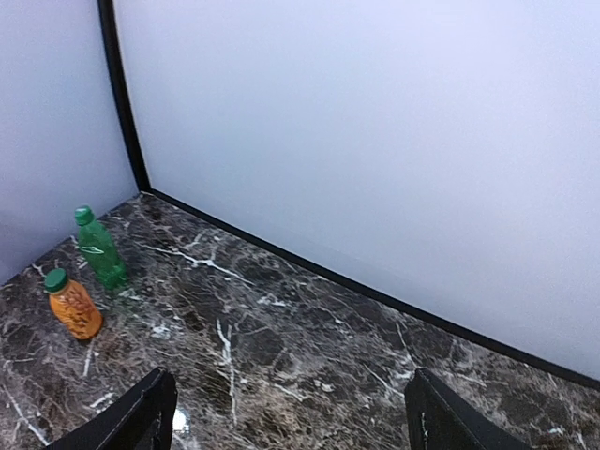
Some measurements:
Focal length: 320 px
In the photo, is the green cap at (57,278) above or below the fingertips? The green cap at (57,278) appears above the fingertips in the photo.
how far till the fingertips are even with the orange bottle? About 23.4 centimetres, forward only.
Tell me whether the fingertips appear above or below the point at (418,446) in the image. In the image, the fingertips are above the point at (418,446).
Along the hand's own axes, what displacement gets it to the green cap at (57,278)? Using the gripper's own axes, the move from the fingertips to the green cap at (57,278) is 33.7 centimetres left, 14.2 centimetres down and 24.0 centimetres forward.
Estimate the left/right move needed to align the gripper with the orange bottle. 32.2 centimetres left to line up with the orange bottle.
